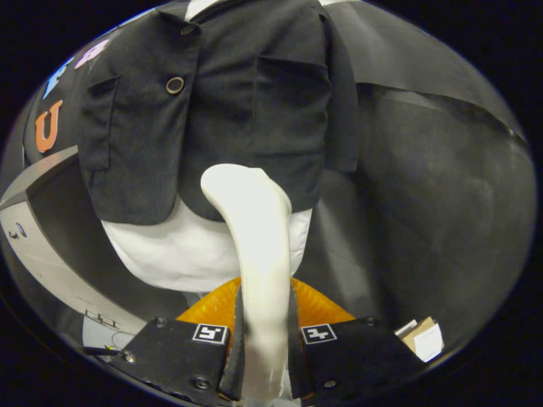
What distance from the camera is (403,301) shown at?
0.357 m

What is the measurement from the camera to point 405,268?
1.207ft

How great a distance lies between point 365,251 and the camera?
0.507 metres

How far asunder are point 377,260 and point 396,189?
0.255 meters

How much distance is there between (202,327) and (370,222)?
0.535m

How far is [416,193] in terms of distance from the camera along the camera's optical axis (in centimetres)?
33.2

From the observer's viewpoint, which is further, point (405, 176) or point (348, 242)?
point (348, 242)

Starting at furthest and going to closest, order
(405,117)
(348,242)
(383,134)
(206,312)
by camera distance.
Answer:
(348,242)
(383,134)
(405,117)
(206,312)

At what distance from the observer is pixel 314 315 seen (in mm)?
82

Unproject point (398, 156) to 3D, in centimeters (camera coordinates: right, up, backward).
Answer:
(31.6, 13.5, -35.8)

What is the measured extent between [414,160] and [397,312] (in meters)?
0.530

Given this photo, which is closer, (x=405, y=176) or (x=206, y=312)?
(x=206, y=312)

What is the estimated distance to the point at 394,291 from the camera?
39.3 centimetres

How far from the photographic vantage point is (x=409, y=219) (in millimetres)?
360

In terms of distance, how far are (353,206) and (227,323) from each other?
1.799 feet

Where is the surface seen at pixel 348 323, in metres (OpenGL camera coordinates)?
(0.037, -0.065, -0.062)

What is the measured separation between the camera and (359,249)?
529 mm

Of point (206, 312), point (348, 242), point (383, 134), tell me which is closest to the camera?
point (206, 312)

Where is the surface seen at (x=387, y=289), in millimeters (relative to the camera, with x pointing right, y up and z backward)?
(364, -304, -418)

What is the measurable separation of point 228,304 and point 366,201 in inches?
19.88

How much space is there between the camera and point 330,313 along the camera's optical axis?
0.266ft

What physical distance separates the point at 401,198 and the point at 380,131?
8.17 inches
